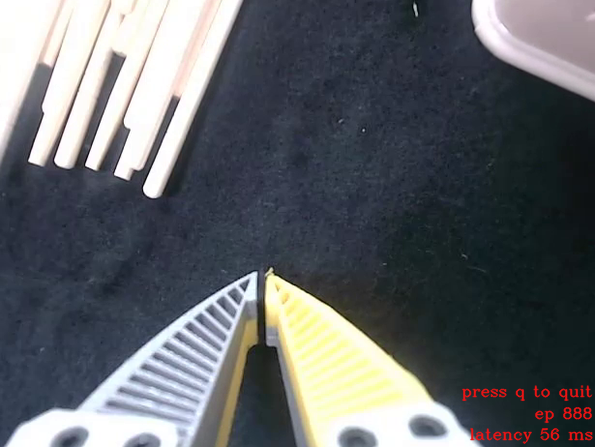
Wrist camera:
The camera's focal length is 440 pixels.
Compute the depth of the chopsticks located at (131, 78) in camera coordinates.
159 mm

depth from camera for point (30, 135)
165 mm

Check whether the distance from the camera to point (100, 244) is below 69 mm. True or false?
false

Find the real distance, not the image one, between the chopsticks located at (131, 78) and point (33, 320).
95 mm

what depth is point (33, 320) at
159 mm

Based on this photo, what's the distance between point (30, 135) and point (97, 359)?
88 mm

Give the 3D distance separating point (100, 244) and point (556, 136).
161 mm

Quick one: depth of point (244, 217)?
156 mm

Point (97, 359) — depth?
151 mm

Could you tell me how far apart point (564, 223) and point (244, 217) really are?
105 mm

